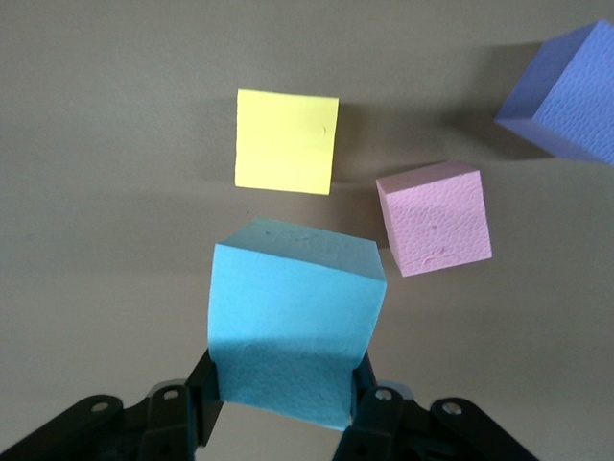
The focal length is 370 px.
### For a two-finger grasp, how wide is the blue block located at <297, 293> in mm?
56 millimeters

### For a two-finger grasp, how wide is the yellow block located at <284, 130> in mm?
60 millimeters

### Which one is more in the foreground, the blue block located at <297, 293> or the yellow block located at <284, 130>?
the blue block

